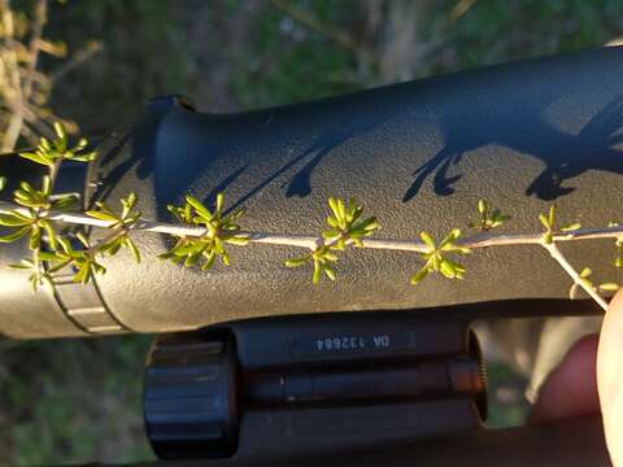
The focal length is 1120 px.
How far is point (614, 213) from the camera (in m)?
0.232
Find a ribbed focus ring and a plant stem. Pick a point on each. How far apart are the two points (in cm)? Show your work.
Ribbed focus ring: pixel (192, 396), depth ≈ 25.8 cm
Plant stem: pixel (574, 273), depth ≈ 21.5 cm
Offset across the image ≈ 8.3 cm
Depth offset = 25.8 − 21.5 = 4.3 cm
Total distance = √(offset across the image² + depth offset²) = √(8.3² + 4.3²) = 9.3 cm
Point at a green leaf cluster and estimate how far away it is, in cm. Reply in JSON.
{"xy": [336, 238], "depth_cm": 21.7}
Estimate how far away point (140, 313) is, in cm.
25.6
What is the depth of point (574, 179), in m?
0.232
